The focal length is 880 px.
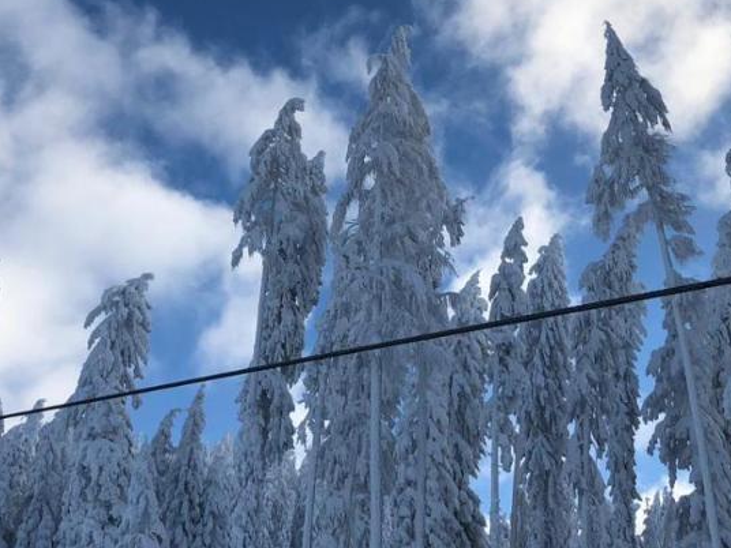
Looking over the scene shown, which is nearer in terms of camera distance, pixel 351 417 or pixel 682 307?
pixel 682 307

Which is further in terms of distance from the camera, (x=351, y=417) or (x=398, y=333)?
(x=351, y=417)

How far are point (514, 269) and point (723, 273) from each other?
8.96m

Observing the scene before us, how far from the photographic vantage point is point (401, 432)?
36.7 meters

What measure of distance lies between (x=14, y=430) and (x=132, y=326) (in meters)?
29.4

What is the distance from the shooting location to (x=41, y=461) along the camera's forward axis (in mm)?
49642

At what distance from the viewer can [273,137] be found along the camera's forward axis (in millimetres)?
33691

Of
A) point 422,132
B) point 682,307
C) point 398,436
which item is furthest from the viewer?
point 398,436

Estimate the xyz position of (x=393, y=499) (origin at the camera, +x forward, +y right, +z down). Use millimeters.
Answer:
(40113, 1206, 10172)

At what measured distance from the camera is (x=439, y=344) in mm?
31995

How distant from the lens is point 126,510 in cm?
2826

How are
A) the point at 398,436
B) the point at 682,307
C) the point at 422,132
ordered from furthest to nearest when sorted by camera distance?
the point at 398,436, the point at 422,132, the point at 682,307

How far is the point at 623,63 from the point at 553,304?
40.6 feet

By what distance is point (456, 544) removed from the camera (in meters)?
43.6

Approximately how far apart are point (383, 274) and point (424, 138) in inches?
226

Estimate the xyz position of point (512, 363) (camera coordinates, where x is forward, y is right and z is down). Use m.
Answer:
(35.53, 5.81, 3.53)

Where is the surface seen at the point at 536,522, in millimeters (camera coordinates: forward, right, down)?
(37460, 7098, 10366)

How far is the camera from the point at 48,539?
4894cm

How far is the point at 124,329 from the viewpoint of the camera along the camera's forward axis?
102 ft

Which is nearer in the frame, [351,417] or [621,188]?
[621,188]

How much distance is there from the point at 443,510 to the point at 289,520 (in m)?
26.9

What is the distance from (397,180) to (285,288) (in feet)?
22.1

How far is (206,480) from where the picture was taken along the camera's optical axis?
50.4 metres
